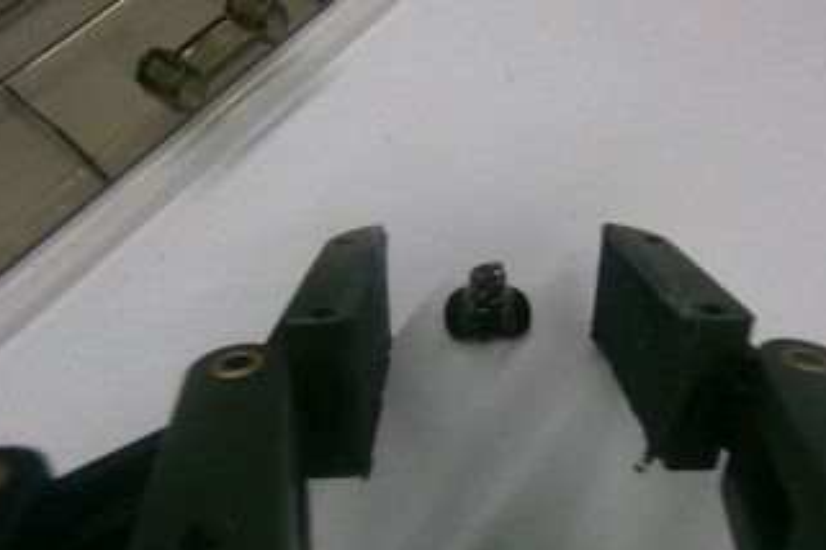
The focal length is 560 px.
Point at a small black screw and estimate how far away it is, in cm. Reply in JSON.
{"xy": [487, 309], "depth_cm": 10.7}
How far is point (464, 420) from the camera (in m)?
0.102
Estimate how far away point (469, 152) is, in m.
0.127
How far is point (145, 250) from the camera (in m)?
0.119
